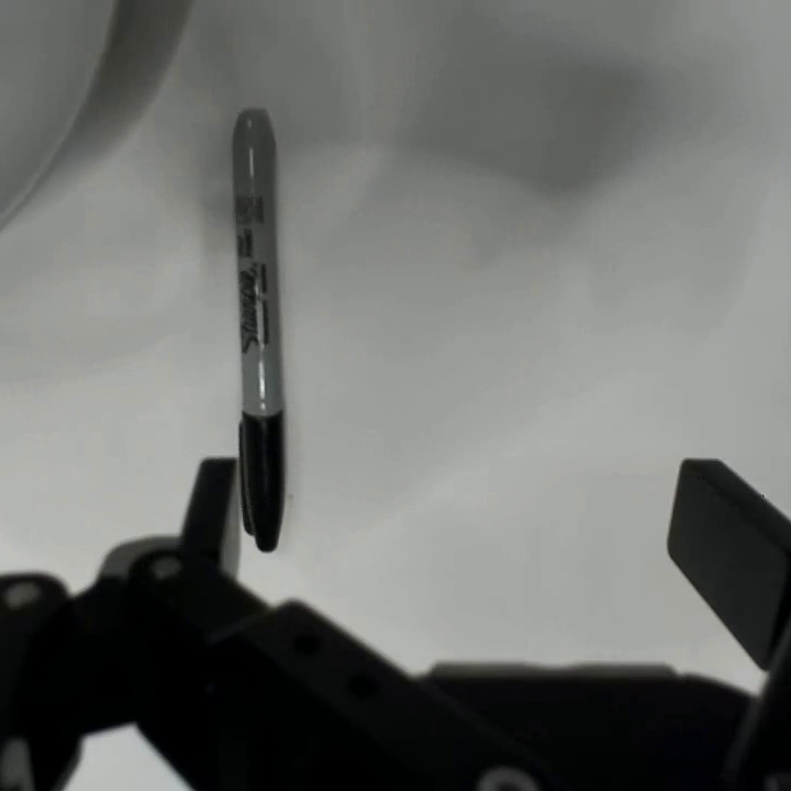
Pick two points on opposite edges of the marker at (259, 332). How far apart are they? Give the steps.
Real size ≈ 14.1 cm
Edges: (254, 109), (264, 551)
Apparent size = sqrt((264 - 254)^2 + (551 - 109)^2) = 442 px
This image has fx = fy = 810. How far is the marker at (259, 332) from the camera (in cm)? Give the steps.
Distance = focal length * real size / apparent size = 810 * 14.1 / 442 = 25.8 cm
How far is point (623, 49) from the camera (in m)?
0.216
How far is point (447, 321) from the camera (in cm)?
24.6
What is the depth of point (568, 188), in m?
0.230
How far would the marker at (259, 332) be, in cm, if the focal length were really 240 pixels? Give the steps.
Distance = focal length * real size / apparent size = 240 * 14.1 / 442 = 7.7 cm
